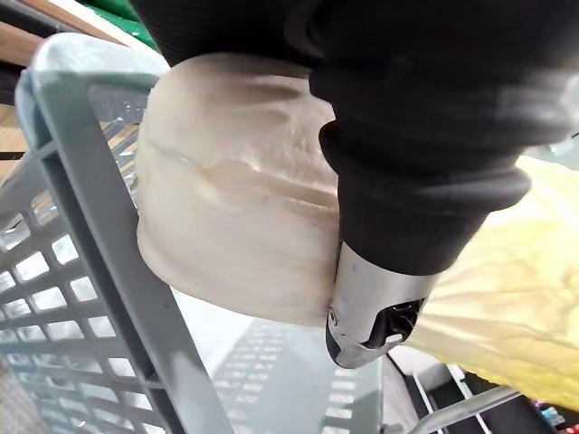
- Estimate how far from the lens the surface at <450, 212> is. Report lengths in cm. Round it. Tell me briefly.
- Depth: 6 centimetres.
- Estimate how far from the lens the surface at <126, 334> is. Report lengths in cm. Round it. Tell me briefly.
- Depth: 12 centimetres.
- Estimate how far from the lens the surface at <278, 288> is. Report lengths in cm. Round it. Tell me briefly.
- Depth: 9 centimetres.
